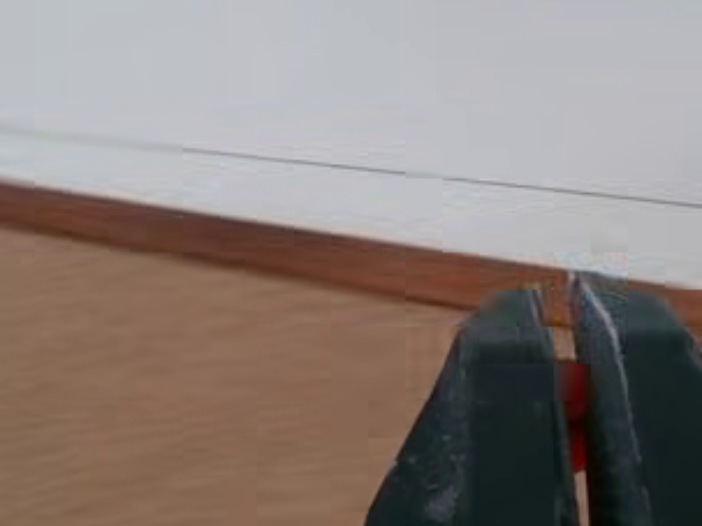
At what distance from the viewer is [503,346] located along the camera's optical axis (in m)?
0.078

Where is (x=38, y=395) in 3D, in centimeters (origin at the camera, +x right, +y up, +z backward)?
(-7.4, -3.2, -23.2)

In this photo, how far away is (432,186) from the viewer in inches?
10.82

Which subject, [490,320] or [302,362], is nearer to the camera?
[490,320]

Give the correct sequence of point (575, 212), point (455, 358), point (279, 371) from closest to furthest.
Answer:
1. point (455, 358)
2. point (279, 371)
3. point (575, 212)

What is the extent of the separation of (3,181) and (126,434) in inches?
5.31

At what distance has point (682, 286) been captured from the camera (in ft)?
0.767

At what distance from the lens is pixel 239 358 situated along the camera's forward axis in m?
0.227

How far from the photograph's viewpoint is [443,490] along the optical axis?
66 millimetres

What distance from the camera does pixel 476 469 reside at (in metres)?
0.065

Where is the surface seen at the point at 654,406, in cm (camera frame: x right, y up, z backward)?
(2.3, -1.1, -6.9)

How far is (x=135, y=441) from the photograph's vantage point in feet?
0.702

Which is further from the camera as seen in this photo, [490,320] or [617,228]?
[617,228]

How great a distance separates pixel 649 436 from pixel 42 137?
0.980 feet

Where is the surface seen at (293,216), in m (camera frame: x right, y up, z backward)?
(-0.016, 0.013, -0.273)

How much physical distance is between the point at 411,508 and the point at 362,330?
15.9 cm

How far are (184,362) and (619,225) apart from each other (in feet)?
0.400

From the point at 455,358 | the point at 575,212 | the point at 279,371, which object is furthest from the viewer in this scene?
the point at 575,212

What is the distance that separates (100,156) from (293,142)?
6.5cm

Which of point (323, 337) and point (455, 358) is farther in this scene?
point (323, 337)

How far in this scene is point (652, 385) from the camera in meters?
0.071

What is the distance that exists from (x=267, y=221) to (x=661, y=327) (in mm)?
203

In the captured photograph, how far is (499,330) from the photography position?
8.1cm
